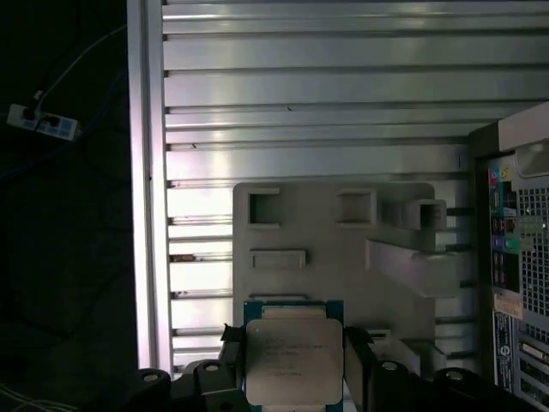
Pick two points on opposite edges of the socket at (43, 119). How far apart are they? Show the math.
Physical size ≈ 7.0 cm
Edge pixels: (40, 132), (46, 112)
Apparent size = √((46 - 40)² + (132 - 112)²) = 21 px
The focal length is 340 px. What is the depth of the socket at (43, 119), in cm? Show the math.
Distance from the camera = focal length × physical size / apparent size = 340 × 7.0 / 21 = 113.3 cm
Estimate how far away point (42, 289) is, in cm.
116.5
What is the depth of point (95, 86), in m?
1.17
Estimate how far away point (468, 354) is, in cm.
37.3
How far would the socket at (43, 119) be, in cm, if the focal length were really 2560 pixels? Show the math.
Distance from the camera = focal length × physical size / apparent size = 2560 × 7.0 / 21 = 853.3 cm
